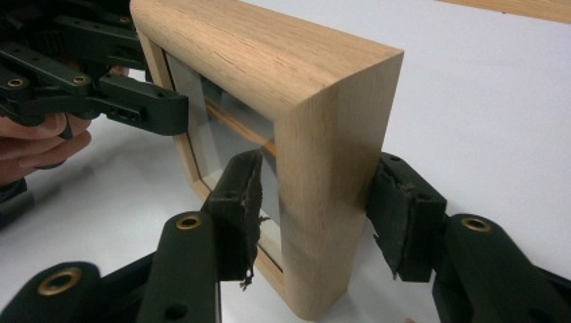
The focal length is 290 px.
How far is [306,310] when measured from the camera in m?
0.105

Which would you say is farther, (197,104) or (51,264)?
(51,264)

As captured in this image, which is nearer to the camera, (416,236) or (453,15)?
(416,236)

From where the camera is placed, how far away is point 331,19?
0.326m

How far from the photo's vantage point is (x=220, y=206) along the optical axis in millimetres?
69

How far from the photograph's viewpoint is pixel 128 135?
0.271m

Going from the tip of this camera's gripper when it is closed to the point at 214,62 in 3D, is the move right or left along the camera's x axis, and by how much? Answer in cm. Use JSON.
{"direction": "left", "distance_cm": 2.8}

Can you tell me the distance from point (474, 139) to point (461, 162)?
0.021 m

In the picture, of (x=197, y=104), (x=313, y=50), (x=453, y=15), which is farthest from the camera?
(x=453, y=15)

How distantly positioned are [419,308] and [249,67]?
13.1 centimetres

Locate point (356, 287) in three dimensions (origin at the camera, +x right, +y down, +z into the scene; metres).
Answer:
(0.036, 0.063, 0.146)

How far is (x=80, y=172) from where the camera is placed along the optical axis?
0.825 ft

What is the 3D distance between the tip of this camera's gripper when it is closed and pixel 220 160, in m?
0.062

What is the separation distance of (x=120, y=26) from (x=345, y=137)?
0.592 feet

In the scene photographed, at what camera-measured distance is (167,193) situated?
214 mm

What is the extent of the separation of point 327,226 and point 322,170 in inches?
0.84

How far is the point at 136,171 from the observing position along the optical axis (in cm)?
23.7

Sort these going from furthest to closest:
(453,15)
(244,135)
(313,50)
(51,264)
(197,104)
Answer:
(453,15) → (51,264) → (197,104) → (244,135) → (313,50)

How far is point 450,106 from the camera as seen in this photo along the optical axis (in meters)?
0.207

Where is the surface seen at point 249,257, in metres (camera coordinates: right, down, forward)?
(-0.009, 0.025, 0.074)

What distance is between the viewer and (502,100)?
0.201m

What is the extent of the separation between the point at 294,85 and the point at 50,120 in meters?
0.162

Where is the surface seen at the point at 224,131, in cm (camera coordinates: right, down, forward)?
(-2.6, -1.3, 12.4)

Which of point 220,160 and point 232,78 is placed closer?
point 232,78

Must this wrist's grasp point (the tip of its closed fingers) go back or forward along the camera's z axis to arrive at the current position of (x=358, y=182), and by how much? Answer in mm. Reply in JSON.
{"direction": "back", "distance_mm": 28}

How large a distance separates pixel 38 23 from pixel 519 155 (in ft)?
0.930

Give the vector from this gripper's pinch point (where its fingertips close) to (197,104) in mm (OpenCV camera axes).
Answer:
(-50, -33, 25)
